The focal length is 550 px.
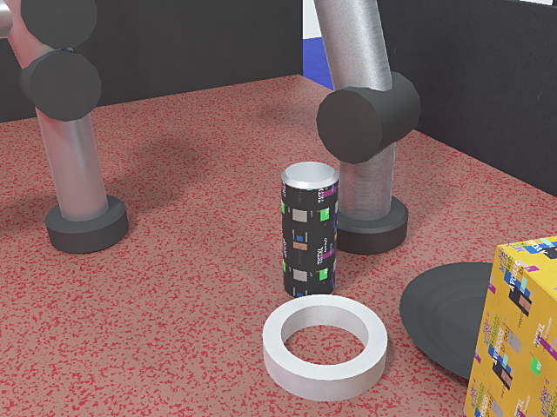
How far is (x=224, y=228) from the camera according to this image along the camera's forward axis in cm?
68.2

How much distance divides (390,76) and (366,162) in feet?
0.30

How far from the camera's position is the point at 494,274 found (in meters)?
0.29

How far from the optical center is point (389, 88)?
1.856 feet

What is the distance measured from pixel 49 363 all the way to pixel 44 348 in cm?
2.2

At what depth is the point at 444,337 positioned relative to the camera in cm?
49.7

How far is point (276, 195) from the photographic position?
0.76 metres

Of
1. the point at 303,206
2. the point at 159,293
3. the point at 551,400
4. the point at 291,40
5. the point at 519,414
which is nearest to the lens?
the point at 551,400

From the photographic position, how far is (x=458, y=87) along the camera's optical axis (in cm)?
105.1

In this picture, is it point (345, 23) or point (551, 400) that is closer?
point (551, 400)

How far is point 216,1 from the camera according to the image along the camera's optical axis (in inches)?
44.27

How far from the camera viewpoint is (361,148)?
0.56 meters

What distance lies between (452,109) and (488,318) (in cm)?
84.3

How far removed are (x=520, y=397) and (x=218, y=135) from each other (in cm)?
74.0

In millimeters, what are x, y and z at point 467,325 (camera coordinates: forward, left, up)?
(510, -176, -109)

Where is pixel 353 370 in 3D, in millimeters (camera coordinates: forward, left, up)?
(438, -60, -129)

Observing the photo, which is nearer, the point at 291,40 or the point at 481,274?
the point at 481,274
